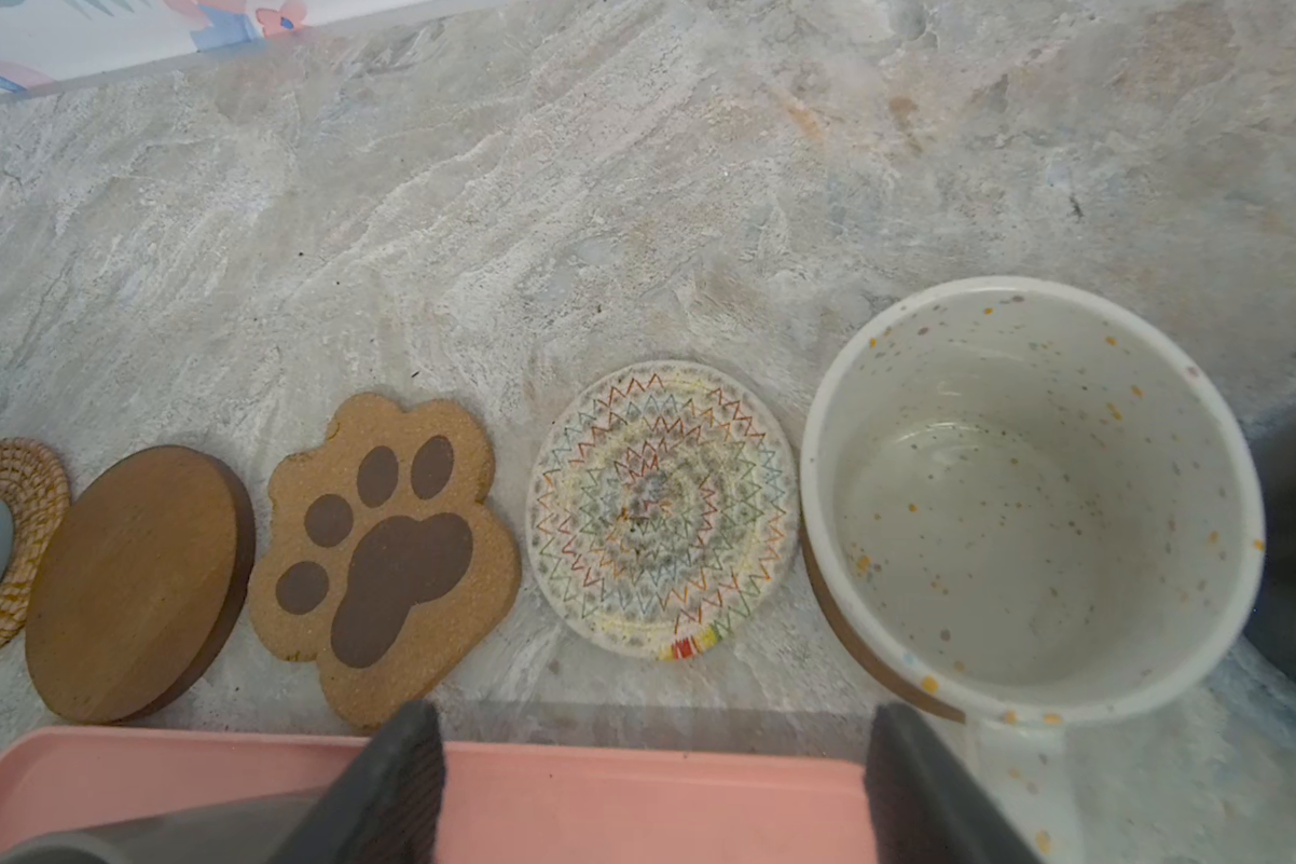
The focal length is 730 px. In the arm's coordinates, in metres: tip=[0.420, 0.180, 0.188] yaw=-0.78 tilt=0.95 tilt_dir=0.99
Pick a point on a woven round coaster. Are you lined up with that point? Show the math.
Woven round coaster: pixel (660, 488)
Where the gripper would land if lowered vertically: (777, 723)
Offset right in the image ≈ -0.038 m
Offset up in the image ≈ 0.075 m
Image right, in the arm's axes = (cos(yaw), sin(yaw)) = (cos(-0.78), sin(-0.78)) = (0.711, -0.703)
Image up, in the arm's axes = (-sin(yaw), cos(yaw)) = (0.703, 0.711)
Move = offset right × image right + offset up × image up = -0.038 × (0.711, -0.703) + 0.075 × (0.703, 0.711) = (0.026, 0.080) m
Goal = tip + move = (0.420, 0.180) + (0.026, 0.080) = (0.446, 0.260) m
Distance to move = √(0.026² + 0.080²) = 0.084 m
Lined up (within 0.02 m)? 0.084 ≥ 0.02, so no
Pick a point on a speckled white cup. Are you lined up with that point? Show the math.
Speckled white cup: pixel (1026, 466)
Where the gripper would land if lowered vertically: (777, 723)
Offset right in the image ≈ 0.088 m
Offset up in the image ≈ 0.070 m
Image right, in the arm's axes = (cos(yaw), sin(yaw)) = (cos(-0.78), sin(-0.78)) = (0.711, -0.703)
Image up, in the arm's axes = (-sin(yaw), cos(yaw)) = (0.703, 0.711)
Move = offset right × image right + offset up × image up = 0.088 × (0.711, -0.703) + 0.070 × (0.703, 0.711) = (0.112, -0.012) m
Goal = tip + move = (0.420, 0.180) + (0.112, -0.012) = (0.532, 0.168) m
Distance to move = √(0.112² + (-0.012)²) = 0.113 m
Lined up (within 0.02 m)? 0.113 ≥ 0.02, so no
